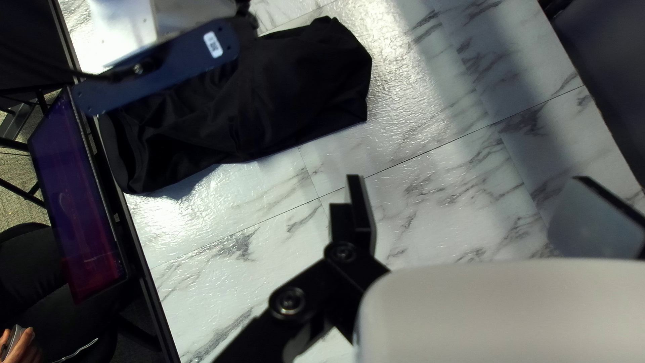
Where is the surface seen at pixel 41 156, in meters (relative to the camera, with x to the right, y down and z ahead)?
(-0.494, -0.049, 0.646)

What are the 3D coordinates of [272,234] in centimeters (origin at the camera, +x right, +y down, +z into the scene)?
(-6.5, 8.3, 57.9)

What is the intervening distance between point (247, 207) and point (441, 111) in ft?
1.169

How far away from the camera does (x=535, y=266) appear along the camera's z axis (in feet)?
0.260

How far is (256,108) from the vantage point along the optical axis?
56.2 centimetres

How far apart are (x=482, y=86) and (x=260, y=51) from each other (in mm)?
364

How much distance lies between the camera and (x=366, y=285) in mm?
92

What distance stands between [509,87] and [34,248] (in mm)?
1047

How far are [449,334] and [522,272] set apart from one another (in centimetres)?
2.5

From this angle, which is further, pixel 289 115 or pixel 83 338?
pixel 83 338

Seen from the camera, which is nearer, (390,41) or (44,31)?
(390,41)

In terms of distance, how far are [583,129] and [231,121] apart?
0.558 meters

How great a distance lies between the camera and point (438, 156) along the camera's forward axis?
1.875 feet

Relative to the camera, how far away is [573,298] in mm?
71

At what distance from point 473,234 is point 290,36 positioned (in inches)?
17.46

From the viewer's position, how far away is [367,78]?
1.889ft

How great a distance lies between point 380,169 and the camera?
1.892ft

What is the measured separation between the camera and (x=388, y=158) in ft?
1.896

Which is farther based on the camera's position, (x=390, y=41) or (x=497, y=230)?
(x=390, y=41)

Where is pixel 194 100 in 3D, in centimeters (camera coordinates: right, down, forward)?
(-19.6, -13.8, 59.1)

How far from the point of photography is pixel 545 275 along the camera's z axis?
7.7 cm

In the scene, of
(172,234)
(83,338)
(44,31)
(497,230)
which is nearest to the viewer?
(497,230)

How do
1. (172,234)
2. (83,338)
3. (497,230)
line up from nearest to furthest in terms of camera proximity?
(497,230) < (172,234) < (83,338)
